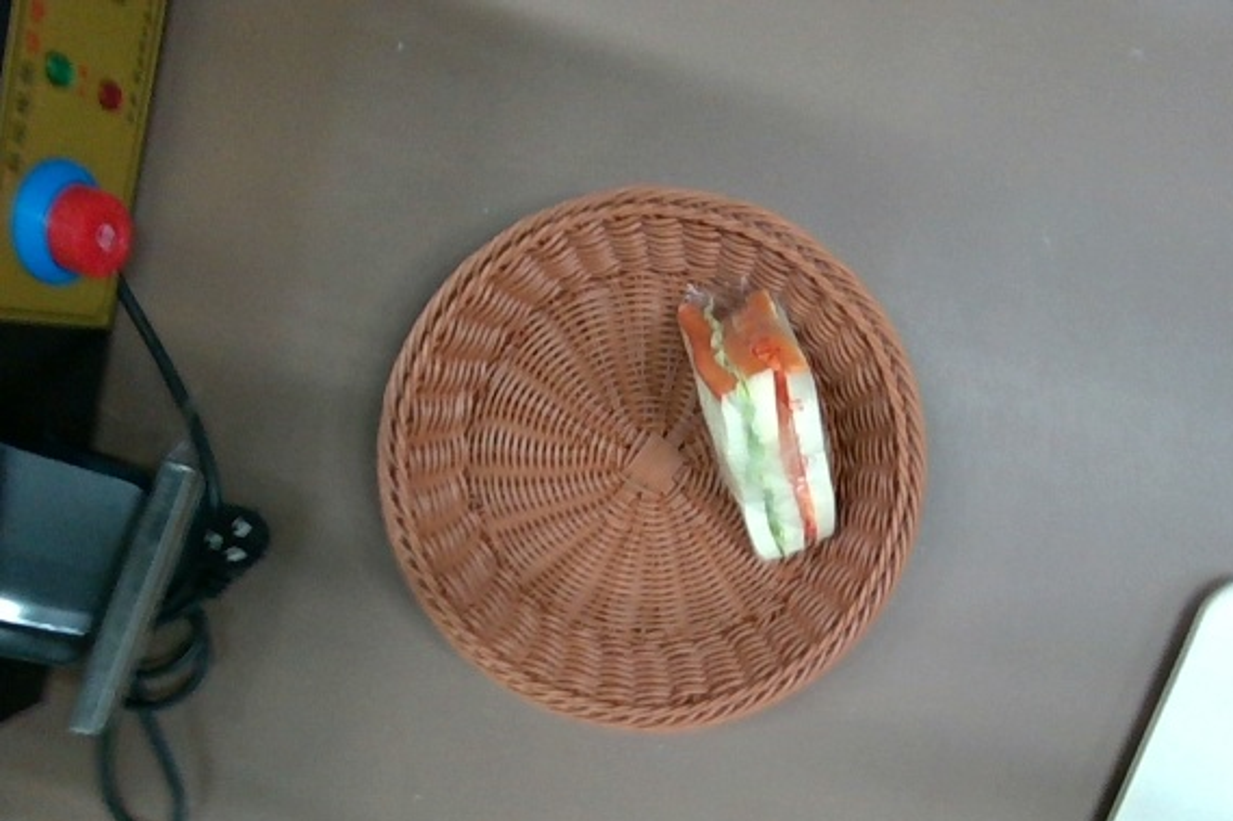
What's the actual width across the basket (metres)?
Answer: 0.292
